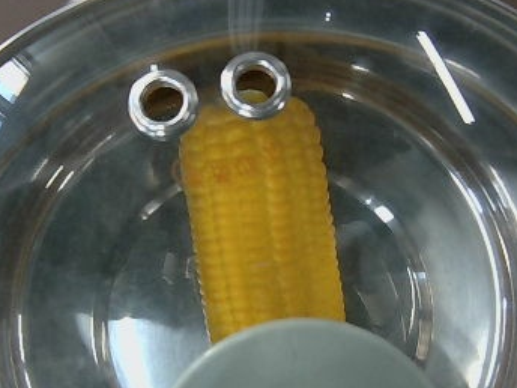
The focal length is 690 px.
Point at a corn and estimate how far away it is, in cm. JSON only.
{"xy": [254, 173], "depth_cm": 21.7}
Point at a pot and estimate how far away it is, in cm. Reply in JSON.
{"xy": [14, 319], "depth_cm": 22.8}
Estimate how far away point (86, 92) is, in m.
0.199
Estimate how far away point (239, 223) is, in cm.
22.0
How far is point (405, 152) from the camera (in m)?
0.240
